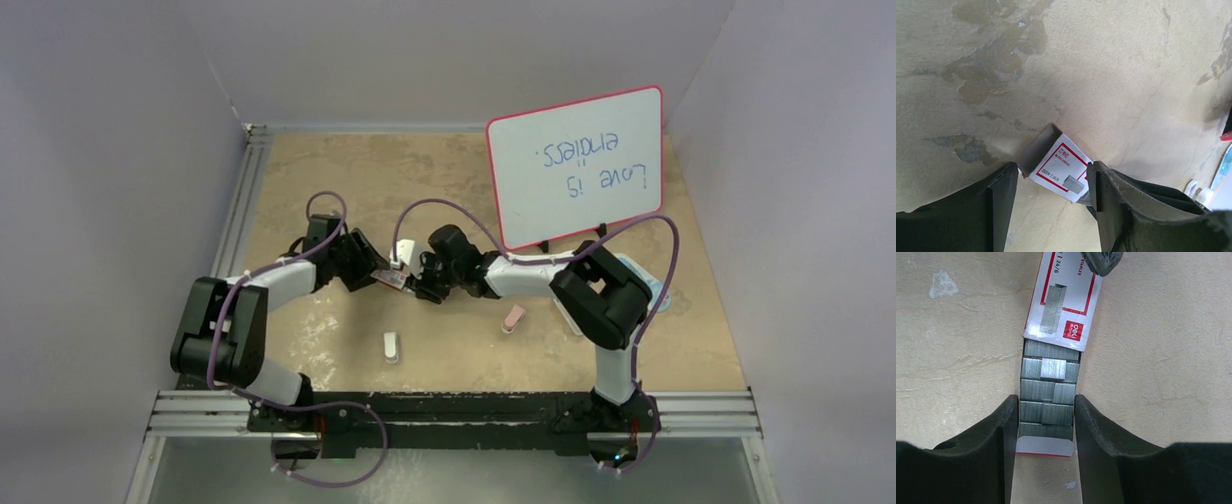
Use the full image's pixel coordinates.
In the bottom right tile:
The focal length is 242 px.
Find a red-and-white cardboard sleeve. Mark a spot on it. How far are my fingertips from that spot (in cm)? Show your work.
Where the fingertips would meet: at (1046, 399), depth ~ 15.0 cm
Red-and-white cardboard sleeve: at (1062, 298), depth ~ 13.5 cm
Forward = object depth - fingertip depth = 13.5 - 15.0 = -1.5 cm
Right of the fingertips ~ 0.9 cm
Down from the fingertips ~ -5.8 cm
Total distance = sqrt(forward**2 + right**2 + down**2) = sqrt((-1.5)**2 + 0.9**2 + (-5.8)**2) = 6.1 cm
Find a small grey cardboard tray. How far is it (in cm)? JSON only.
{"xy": [1045, 445], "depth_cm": 14.6}
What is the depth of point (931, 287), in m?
0.15
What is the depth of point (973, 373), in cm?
15.1
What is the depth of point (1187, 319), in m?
0.16
